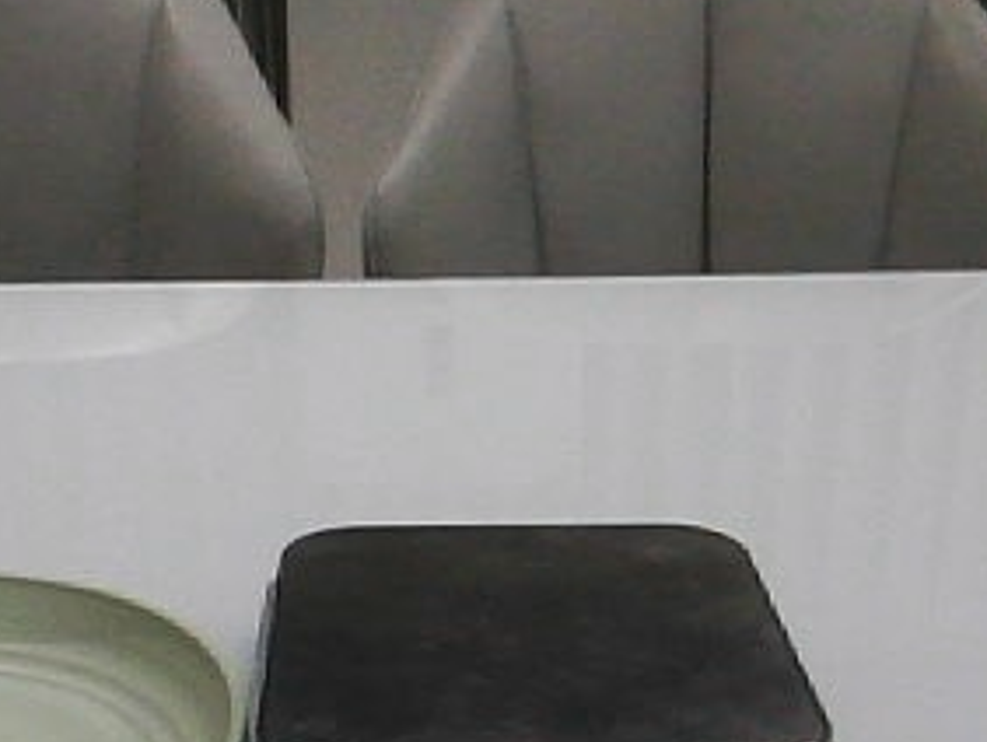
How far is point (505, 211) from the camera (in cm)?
118.2
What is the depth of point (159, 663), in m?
0.48
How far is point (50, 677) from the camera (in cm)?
49.6
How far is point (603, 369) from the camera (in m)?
0.82
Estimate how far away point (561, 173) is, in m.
1.20
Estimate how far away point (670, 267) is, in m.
1.22
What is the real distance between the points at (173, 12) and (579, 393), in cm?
57.7
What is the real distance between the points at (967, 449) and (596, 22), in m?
0.62
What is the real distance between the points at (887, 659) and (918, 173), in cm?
73.5
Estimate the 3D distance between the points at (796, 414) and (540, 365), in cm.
13.6
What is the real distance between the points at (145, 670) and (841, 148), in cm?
86.0
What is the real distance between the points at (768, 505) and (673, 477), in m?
0.04
